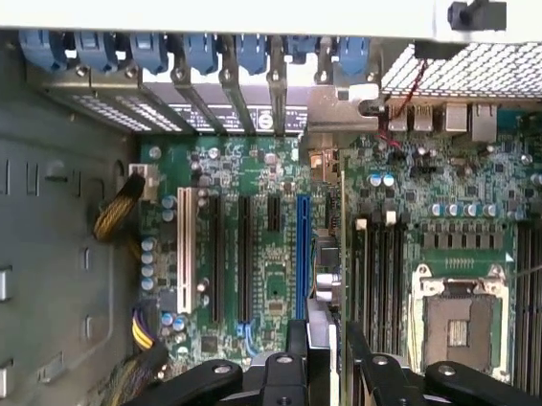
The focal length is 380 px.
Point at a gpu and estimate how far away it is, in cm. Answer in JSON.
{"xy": [333, 298], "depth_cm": 14.8}
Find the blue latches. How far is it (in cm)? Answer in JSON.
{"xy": [200, 52], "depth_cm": 14.4}
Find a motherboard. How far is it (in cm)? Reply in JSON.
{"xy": [468, 203], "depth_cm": 27.5}
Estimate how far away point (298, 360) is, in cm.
10.8
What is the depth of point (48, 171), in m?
0.175
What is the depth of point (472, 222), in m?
0.275
